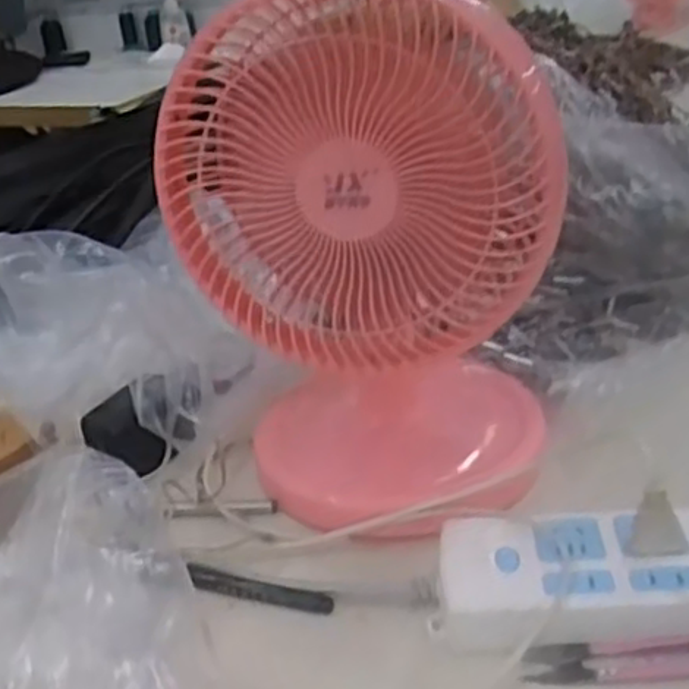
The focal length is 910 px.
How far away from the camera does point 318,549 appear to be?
1.775 ft

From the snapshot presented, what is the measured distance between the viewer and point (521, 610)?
1.469ft

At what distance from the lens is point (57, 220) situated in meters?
0.932

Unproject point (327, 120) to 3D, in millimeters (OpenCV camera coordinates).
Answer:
(-9, -115, 467)

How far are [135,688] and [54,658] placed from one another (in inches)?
2.31

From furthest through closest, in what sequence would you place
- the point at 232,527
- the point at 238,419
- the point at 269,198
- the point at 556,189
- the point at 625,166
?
the point at 625,166
the point at 238,419
the point at 232,527
the point at 269,198
the point at 556,189

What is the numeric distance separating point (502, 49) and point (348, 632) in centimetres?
30.5

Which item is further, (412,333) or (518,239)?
(412,333)

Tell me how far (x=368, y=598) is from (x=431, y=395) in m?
0.187

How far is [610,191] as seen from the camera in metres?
0.713

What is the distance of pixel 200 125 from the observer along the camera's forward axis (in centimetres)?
48.3

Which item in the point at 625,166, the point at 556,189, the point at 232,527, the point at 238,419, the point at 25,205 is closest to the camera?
the point at 556,189

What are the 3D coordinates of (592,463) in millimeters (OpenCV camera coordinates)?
(162, 78, 598)

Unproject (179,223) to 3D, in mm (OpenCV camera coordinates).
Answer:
(-92, -68, 508)

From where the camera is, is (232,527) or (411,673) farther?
(232,527)

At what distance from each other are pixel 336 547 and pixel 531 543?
0.118 meters

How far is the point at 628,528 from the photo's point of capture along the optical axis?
0.480m

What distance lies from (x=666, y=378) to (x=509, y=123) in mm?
298

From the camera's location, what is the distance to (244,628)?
0.490 metres

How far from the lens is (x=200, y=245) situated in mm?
510

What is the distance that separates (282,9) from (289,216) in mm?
107

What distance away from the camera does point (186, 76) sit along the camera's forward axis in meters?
0.474

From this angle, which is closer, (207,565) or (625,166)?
(207,565)
